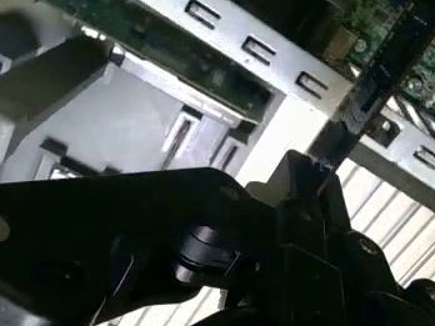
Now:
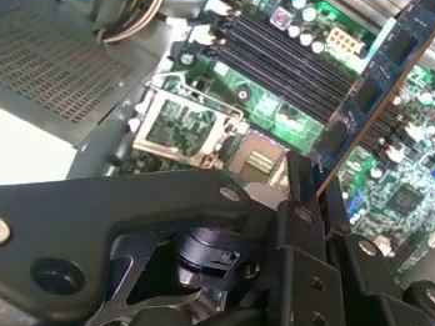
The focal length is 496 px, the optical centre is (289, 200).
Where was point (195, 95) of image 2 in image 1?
out of view
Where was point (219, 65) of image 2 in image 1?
out of view
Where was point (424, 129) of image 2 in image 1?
out of view
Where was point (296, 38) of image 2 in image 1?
out of view
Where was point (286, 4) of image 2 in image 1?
out of view
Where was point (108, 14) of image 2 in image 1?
out of view
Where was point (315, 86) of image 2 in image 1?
out of view
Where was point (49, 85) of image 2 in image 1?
out of view
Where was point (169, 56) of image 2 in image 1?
out of view
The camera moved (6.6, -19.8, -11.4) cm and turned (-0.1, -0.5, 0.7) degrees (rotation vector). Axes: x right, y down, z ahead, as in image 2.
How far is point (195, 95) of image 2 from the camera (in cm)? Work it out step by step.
In image 1: out of view, so can't triangulate
Estimated depth ≈ 33.2 cm
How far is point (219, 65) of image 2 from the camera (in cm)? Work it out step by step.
In image 1: out of view, so can't triangulate
Estimated depth ≈ 33.1 cm
